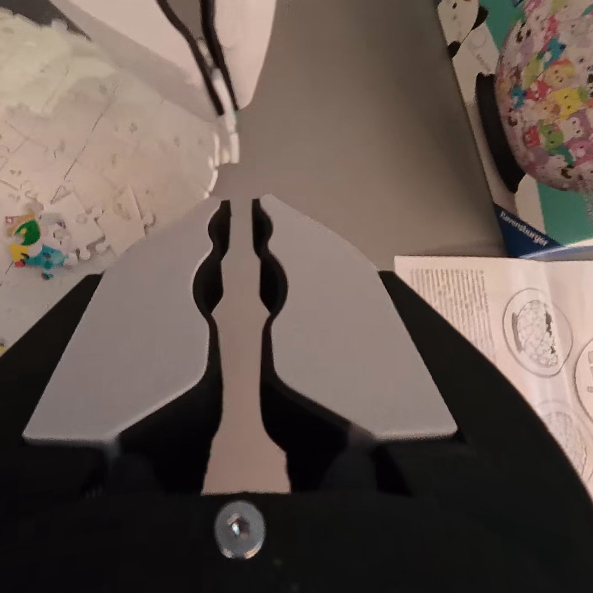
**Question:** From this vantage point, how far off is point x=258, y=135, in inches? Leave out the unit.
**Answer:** 10.0

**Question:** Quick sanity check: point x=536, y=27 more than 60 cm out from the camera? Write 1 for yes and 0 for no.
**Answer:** 0

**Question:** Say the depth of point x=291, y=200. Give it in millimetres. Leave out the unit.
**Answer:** 255

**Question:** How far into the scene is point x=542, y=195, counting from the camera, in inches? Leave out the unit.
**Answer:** 10.3

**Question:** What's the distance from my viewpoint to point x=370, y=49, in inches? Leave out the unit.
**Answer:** 11.2

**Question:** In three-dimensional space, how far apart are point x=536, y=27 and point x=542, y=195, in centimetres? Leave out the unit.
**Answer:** 9.4

